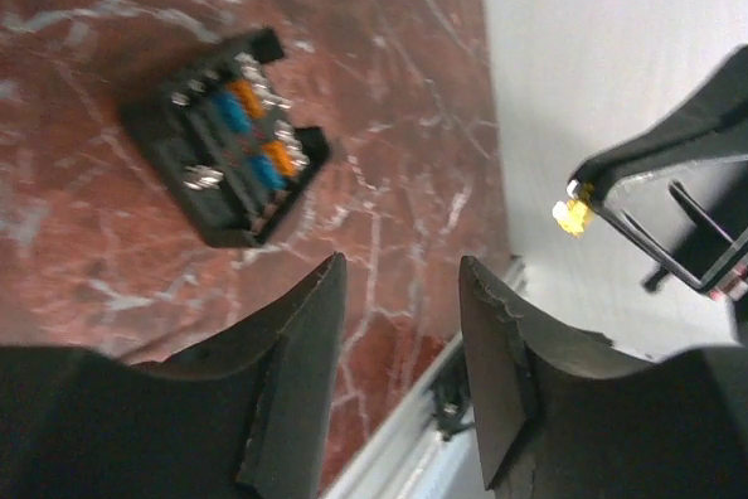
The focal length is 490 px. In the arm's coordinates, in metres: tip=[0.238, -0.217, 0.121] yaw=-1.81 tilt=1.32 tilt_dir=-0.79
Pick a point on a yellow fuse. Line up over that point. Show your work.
Yellow fuse: pixel (242, 90)
Where the gripper would land: (117, 257)
Offset right in the image: about 0.040 m
Offset up in the image: about 0.080 m
Image right, in the arm's axes = (cos(yaw), sin(yaw)) = (cos(-1.81), sin(-1.81)) = (-0.237, -0.972)
Image up, in the arm's axes = (-sin(yaw), cos(yaw)) = (0.972, -0.237)
Move = offset right * image right + offset up * image up = 0.040 * (-0.237, -0.972) + 0.080 * (0.972, -0.237) = (0.068, -0.058) m
New position = tip + move = (0.238, -0.217) + (0.068, -0.058) = (0.306, -0.275) m
Distance to move = sqrt(0.068^2 + (-0.058)^2) = 0.089 m
Lined up already (within 0.02 m)? 0.089 >= 0.02, so no
